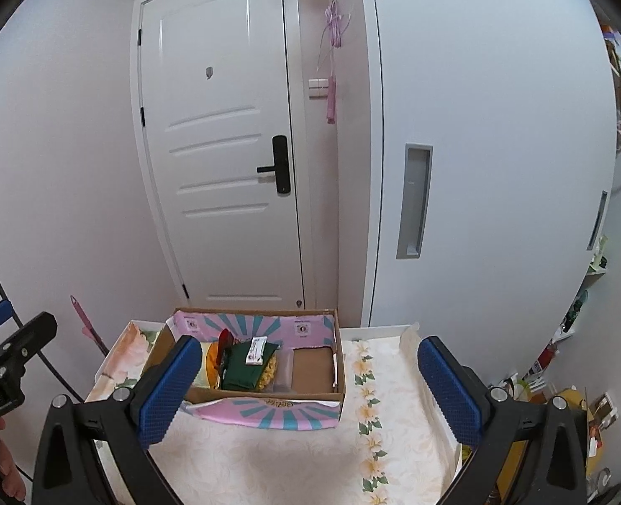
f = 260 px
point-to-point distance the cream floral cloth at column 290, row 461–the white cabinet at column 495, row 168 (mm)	580
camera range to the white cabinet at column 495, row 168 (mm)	349
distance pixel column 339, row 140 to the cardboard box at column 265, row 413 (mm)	782
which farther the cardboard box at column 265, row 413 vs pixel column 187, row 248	pixel column 187, row 248
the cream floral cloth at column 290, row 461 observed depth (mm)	283
